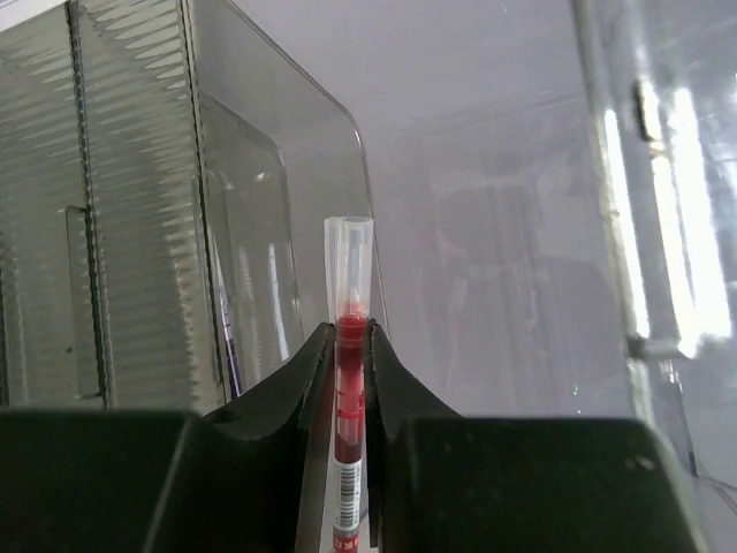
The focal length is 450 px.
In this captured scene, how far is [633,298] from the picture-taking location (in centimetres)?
31.4

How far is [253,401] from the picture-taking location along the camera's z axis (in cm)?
8.3

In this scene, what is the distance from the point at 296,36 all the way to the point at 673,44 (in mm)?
298

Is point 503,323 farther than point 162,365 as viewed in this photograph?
Yes

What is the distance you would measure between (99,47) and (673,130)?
0.343m

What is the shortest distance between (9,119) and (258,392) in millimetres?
183

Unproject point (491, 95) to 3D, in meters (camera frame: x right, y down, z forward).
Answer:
(0.095, -0.146, 0.348)

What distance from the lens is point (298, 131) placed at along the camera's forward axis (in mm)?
329

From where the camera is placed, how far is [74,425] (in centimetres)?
3.3

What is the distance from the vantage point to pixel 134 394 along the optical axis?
15.9 cm

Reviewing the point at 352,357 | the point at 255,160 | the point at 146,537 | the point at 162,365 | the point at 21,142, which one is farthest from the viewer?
the point at 255,160

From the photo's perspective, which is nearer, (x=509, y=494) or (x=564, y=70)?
(x=509, y=494)

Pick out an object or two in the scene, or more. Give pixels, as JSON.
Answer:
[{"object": "red pen", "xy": [348, 398]}]

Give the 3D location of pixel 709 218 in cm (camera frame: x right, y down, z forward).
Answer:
(23.0, -4.4, 30.0)

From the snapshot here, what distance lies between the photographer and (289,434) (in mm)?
62

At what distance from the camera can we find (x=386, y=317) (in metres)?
0.362

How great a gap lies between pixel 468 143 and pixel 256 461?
1.124 ft

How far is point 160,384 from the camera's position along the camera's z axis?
0.157m
